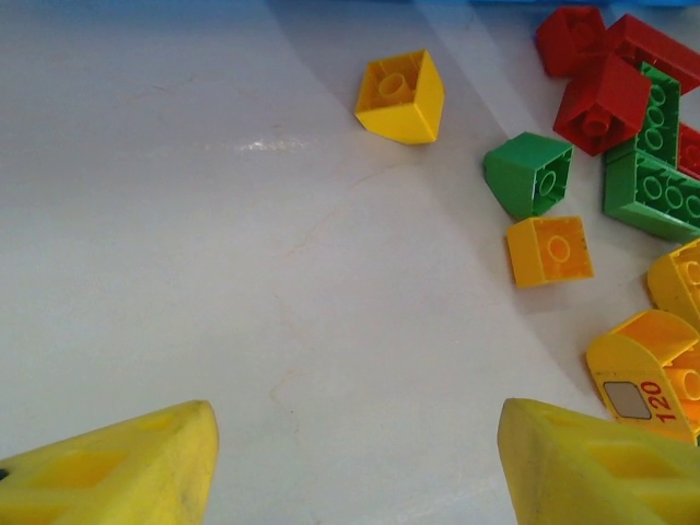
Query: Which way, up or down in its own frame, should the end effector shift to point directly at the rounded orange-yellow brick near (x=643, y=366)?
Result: down
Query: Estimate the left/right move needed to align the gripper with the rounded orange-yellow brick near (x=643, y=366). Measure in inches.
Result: right 5 inches
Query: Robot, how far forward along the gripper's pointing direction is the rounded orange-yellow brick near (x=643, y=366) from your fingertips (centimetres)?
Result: 8 centimetres
